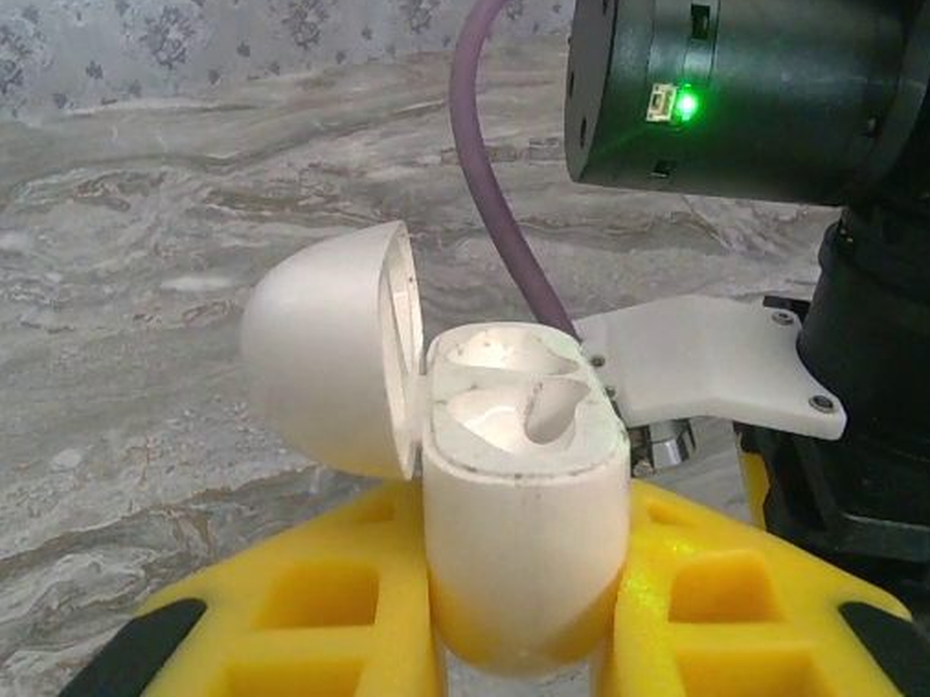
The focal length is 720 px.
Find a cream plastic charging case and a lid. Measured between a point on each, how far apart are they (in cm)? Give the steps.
Cream plastic charging case: pixel (506, 411), depth ~ 7.2 cm
Lid: pixel (335, 315), depth ~ 6.6 cm
Gap in the image plane ~ 1.9 cm
Depth gap = 7.2 - 6.6 = 0.6 cm
Distance = sqrt(gap in the image plane**2 + depth gap**2) = sqrt(1.9**2 + 0.6**2) = 2.0 cm
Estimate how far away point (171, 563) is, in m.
0.242
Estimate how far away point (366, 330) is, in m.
0.065
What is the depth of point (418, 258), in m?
0.402
